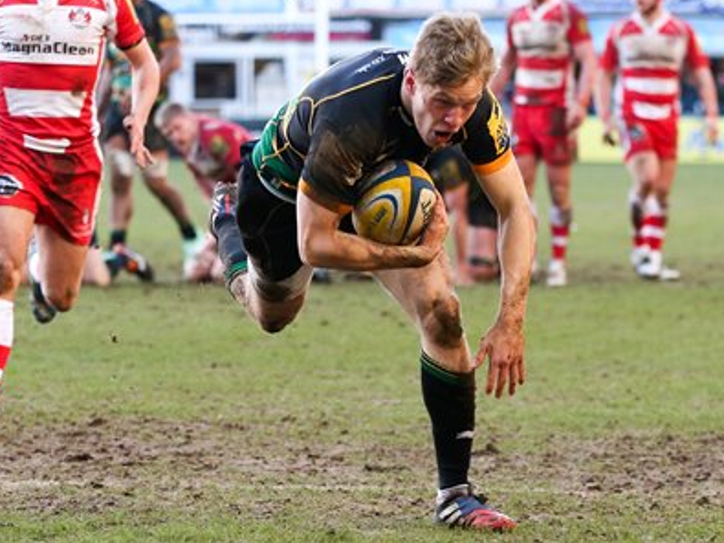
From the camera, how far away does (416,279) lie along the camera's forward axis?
6943 millimetres

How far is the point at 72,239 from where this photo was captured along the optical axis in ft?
30.9

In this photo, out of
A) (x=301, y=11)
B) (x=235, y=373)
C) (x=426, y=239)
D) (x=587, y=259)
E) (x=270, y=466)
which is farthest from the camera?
(x=301, y=11)

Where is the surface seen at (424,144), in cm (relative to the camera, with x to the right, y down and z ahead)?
(21, -43, 659)

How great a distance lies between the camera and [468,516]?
680 centimetres

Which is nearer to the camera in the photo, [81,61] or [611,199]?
[81,61]

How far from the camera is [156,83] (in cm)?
955

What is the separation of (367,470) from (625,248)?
12.1 m

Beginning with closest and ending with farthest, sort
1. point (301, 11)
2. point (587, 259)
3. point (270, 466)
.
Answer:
1. point (270, 466)
2. point (587, 259)
3. point (301, 11)

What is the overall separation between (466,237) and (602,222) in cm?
729

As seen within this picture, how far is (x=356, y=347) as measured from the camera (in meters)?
12.0

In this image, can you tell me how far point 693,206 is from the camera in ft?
86.2

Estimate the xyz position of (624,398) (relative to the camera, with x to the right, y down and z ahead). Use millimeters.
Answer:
(1322, 642, 9945)

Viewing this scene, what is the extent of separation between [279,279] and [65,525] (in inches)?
60.3

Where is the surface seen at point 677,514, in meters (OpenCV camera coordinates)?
(1.13, 0.87, 7.06)

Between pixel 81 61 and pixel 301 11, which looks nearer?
pixel 81 61

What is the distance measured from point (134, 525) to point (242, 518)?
1.30 ft

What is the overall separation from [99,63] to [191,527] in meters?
3.43

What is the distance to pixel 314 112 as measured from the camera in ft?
21.5

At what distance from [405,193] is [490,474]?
183cm

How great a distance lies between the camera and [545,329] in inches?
510

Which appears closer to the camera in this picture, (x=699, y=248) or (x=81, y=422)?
(x=81, y=422)

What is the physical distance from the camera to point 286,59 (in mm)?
55369
